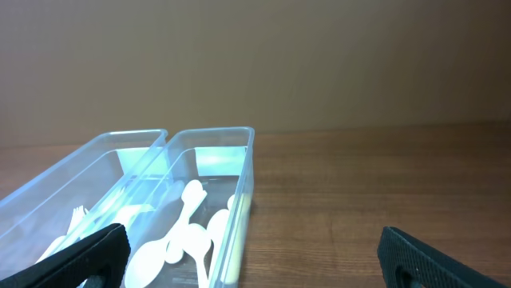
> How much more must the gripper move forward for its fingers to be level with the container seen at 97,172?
To be level with the container seen at 97,172, the gripper must still advance 29.8 centimeters.
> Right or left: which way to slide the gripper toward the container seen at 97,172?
Relative to my fingers, the container seen at 97,172 is on my left.
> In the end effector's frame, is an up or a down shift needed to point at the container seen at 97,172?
In the tool frame, pointing straight at the container seen at 97,172 requires the gripper to move down.
